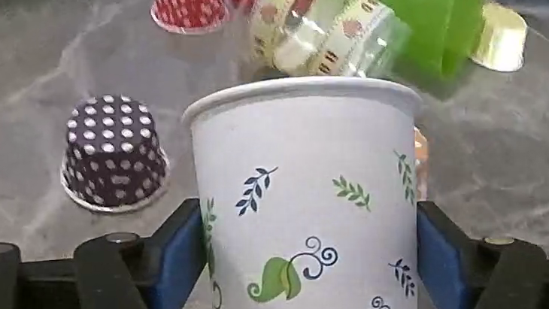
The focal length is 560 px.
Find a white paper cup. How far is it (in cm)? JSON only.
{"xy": [309, 221], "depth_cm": 11.9}
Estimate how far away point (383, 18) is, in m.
0.278
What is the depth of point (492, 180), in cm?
27.1
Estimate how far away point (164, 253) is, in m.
0.109
